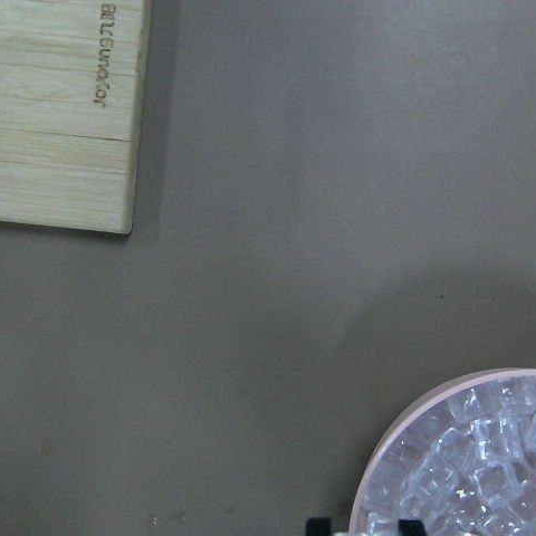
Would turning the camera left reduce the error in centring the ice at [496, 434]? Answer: no
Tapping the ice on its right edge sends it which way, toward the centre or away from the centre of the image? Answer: toward the centre
